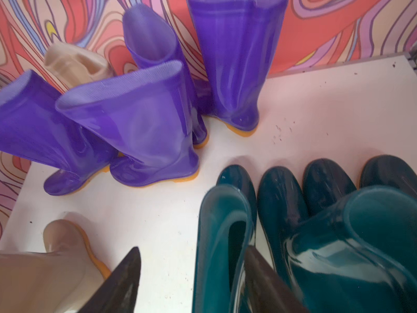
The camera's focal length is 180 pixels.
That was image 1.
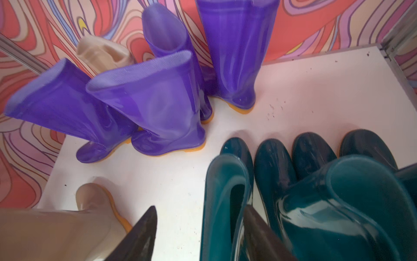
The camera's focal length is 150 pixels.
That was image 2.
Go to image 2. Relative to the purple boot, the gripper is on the right.
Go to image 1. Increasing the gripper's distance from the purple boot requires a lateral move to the right.
